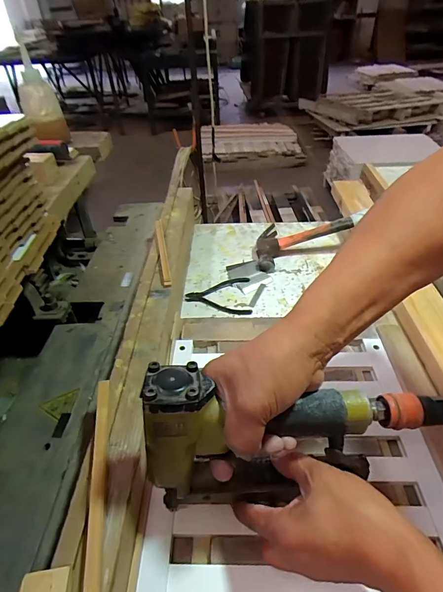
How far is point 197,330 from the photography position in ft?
1.66

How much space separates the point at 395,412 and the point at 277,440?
0.10 meters

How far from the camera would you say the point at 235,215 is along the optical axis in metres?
2.25

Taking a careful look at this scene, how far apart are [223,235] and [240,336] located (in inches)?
12.97

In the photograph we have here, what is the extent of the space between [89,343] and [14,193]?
20.5 cm

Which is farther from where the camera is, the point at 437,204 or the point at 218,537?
the point at 218,537

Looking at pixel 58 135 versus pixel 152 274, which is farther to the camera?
pixel 58 135

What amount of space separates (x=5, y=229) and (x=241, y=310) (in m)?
0.35

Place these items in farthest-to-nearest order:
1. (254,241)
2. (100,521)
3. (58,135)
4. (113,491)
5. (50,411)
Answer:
(254,241) → (58,135) → (50,411) → (113,491) → (100,521)

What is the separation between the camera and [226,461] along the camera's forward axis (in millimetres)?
291

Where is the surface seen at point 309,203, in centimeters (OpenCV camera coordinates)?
(60.0, -63.0, 244.0)

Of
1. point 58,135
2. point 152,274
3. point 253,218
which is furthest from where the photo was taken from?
point 253,218

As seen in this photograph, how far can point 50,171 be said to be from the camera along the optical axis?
0.51 m

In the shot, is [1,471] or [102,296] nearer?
[1,471]

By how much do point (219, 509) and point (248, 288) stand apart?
36.7 centimetres

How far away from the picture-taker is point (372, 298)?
271 mm

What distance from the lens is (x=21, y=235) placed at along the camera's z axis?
0.34 m

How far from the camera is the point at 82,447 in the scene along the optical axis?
1.163ft

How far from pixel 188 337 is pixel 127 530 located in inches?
10.07

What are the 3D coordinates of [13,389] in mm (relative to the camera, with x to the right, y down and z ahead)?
(-290, 130, 497)

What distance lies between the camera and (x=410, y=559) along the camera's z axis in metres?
0.21

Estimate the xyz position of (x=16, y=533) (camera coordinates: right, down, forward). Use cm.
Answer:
(-17.4, 20.1, 30.2)

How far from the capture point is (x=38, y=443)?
0.36 m
